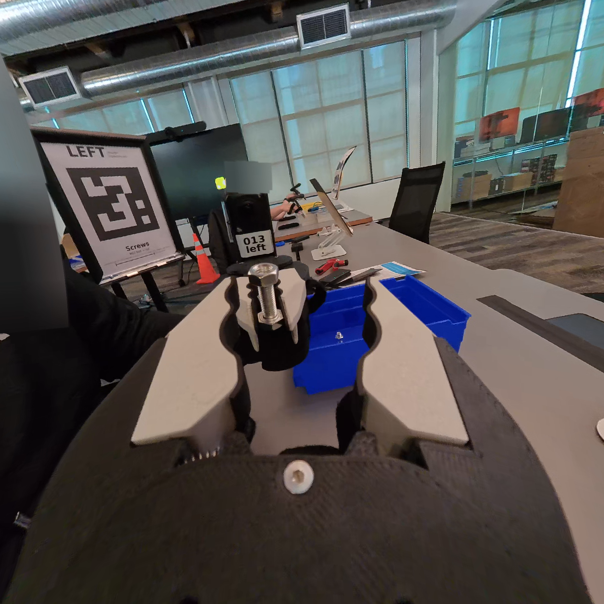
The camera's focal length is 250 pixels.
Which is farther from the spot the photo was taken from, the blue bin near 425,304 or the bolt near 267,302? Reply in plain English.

The blue bin sits farther back.

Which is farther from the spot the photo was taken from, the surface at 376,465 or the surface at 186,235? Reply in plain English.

The surface at 186,235 sits farther back.

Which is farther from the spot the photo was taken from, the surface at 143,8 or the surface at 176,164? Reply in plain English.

The surface at 176,164 sits farther back.

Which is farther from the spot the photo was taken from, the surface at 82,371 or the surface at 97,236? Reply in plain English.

The surface at 97,236 sits farther back.

